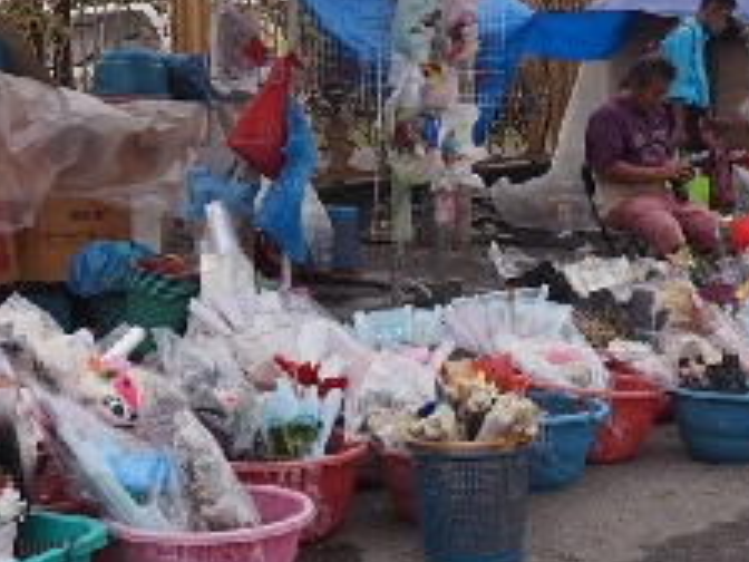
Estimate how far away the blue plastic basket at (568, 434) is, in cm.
534.8
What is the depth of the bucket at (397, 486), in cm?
494.1
